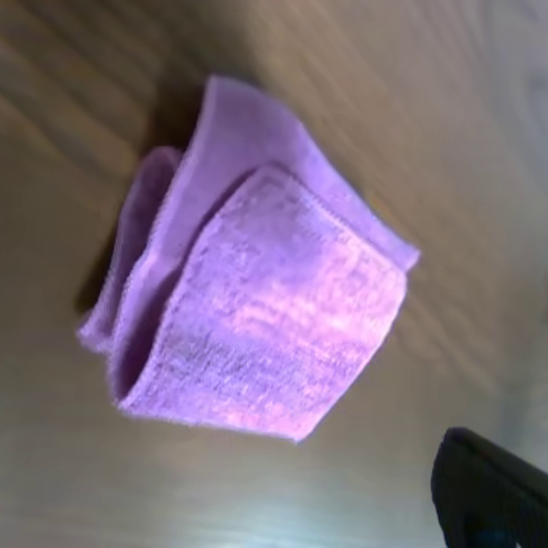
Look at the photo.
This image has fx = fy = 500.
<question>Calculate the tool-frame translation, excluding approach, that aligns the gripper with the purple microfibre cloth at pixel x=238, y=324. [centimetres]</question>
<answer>It's 1.4 cm right and 2.9 cm down.</answer>
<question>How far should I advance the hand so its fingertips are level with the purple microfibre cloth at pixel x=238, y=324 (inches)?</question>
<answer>Approx. 3.6 in.</answer>
